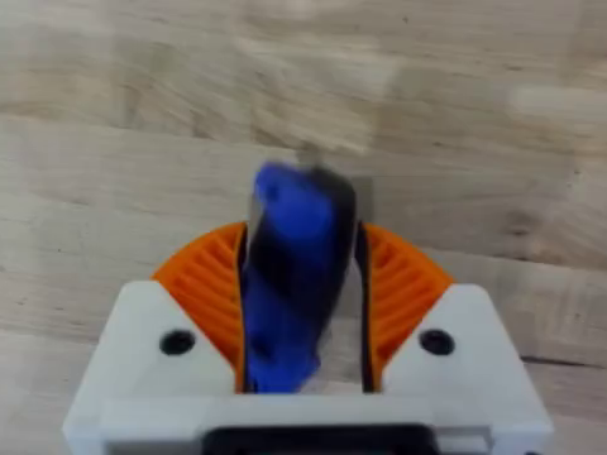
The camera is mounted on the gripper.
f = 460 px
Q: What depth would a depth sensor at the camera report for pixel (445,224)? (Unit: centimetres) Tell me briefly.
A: Close to 25.8 centimetres.
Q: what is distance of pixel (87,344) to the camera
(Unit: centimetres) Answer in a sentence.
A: Its depth is about 29.4 centimetres.
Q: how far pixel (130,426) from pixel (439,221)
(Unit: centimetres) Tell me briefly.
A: approx 20.2 centimetres
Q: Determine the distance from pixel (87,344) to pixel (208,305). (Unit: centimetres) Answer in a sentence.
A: They're about 20.5 centimetres apart.
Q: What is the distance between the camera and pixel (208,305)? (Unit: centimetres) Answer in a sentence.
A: The depth is 13.0 centimetres.
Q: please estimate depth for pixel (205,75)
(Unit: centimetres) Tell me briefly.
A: Roughly 24.3 centimetres from the viewpoint.
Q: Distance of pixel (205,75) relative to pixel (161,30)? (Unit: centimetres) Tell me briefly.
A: About 3.1 centimetres, straight-line.
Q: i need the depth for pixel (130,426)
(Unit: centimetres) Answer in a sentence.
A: The camera is 9.4 centimetres from pixel (130,426).
